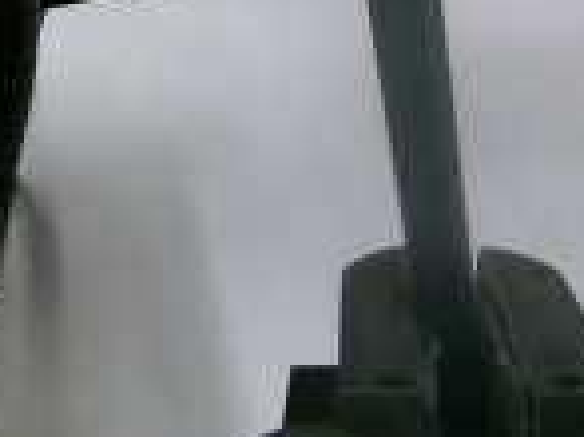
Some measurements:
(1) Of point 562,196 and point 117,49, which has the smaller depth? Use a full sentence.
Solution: The nearer to the camera, of point 562,196 and point 117,49, is point 562,196.
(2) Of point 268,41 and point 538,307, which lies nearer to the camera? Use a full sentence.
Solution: For point 268,41 versus point 538,307, closer to the camera is point 538,307.
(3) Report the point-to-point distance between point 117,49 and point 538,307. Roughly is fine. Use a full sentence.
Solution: A string stretched from point 117,49 to point 538,307 would measure 41 cm.
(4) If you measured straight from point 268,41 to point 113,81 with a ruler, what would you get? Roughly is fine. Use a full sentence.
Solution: Taking depth into account, point 268,41 and point 113,81 are 8 cm apart.
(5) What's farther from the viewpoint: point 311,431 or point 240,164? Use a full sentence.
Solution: When point 311,431 and point 240,164 are compared by camera distance, the farther is point 240,164.
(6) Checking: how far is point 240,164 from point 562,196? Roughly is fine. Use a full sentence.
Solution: Measured in 3D, the distance from point 240,164 to point 562,196 is 13 cm.
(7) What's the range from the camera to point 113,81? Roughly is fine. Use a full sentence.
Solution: The camera is separated from point 113,81 by 43 cm.
